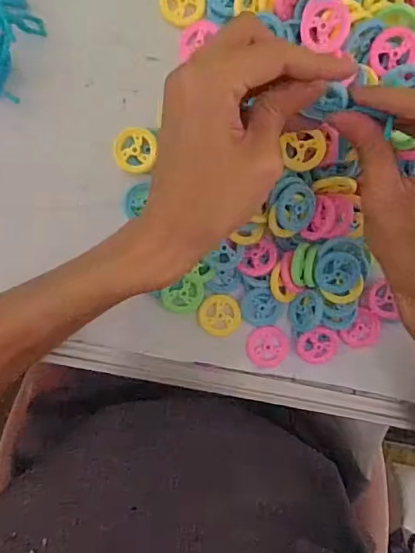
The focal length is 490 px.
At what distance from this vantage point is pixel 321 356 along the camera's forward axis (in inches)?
13.77

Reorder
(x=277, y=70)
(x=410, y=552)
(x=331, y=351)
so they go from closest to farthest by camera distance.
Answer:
(x=277, y=70) → (x=331, y=351) → (x=410, y=552)

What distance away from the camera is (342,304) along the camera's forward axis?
335 mm

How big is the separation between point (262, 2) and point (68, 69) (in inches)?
5.19

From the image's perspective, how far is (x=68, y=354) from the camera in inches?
13.17

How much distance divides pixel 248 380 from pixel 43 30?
0.893 ft

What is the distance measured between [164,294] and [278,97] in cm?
15.0

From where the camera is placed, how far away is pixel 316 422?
17.73 inches

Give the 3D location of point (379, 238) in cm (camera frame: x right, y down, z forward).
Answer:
(9.4, -2.1, 26.6)

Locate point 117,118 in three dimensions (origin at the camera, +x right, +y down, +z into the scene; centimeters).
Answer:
(-6.0, -10.6, 33.5)

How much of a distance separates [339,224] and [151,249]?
0.450 ft

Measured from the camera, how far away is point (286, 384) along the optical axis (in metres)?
0.362

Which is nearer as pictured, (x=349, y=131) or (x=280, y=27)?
(x=349, y=131)

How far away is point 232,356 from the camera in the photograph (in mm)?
355

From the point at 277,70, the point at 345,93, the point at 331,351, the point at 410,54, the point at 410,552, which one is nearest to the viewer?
the point at 277,70

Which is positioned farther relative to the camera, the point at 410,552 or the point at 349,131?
the point at 410,552

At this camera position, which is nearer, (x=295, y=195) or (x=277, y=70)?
(x=277, y=70)

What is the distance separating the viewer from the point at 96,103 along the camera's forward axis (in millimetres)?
332

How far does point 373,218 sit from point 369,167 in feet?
0.089

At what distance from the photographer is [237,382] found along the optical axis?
14.13 inches

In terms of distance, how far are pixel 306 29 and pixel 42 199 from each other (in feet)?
0.663

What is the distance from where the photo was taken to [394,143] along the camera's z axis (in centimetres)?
24.8

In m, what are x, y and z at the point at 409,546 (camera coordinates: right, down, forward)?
(0.260, 0.349, 0.617)
